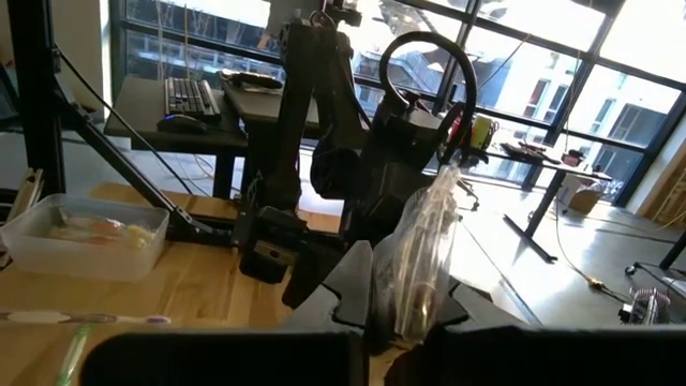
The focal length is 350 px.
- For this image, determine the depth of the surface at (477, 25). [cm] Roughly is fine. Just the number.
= 337
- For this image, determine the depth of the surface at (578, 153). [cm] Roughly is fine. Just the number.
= 273
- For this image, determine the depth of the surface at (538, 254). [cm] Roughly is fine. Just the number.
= 288
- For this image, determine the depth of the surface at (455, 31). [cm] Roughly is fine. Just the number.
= 338
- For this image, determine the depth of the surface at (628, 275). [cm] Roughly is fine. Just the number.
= 291
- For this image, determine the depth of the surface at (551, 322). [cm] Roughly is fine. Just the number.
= 210
